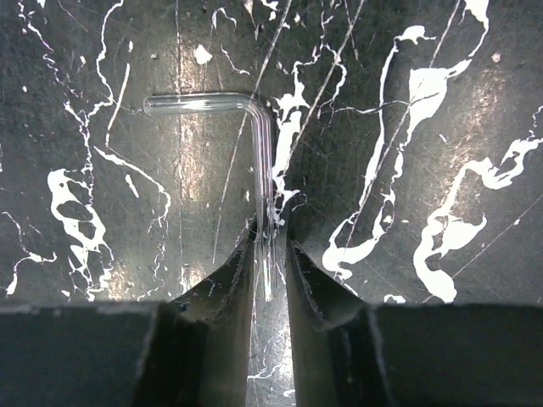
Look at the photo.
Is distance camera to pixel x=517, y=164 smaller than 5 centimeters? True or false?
False
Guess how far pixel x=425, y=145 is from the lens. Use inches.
4.9
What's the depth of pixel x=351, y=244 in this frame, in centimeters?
14.7
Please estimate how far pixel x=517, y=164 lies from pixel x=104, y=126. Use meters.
0.162
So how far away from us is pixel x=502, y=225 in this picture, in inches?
5.3
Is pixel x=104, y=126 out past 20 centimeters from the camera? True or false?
False
